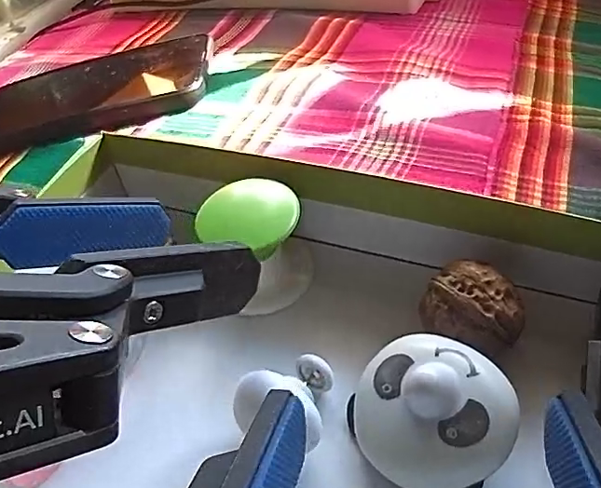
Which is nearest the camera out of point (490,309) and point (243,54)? point (490,309)
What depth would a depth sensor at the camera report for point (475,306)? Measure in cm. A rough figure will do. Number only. 15
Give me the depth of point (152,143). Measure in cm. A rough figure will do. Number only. 21
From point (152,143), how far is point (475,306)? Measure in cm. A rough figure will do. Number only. 13
